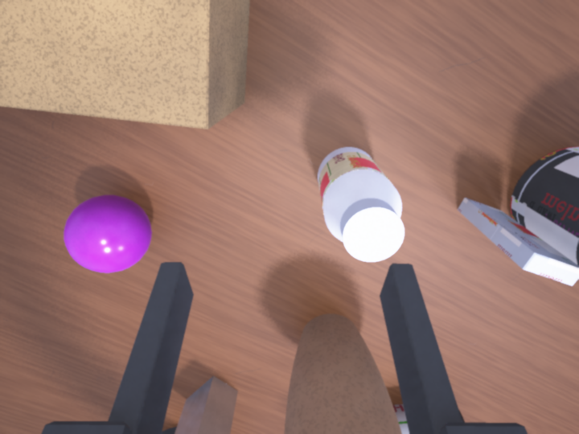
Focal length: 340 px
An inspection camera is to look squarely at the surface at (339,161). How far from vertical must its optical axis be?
approx. 90°
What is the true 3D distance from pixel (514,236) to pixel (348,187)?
approx. 0.107 meters
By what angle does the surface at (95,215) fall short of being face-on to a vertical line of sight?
approx. 52°
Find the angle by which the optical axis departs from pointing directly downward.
approx. 24°
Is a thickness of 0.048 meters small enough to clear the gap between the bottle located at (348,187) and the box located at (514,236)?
yes
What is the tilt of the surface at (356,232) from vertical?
approx. 90°
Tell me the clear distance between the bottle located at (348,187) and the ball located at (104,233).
approx. 0.128 meters
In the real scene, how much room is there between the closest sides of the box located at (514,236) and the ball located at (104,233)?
approx. 0.234 meters
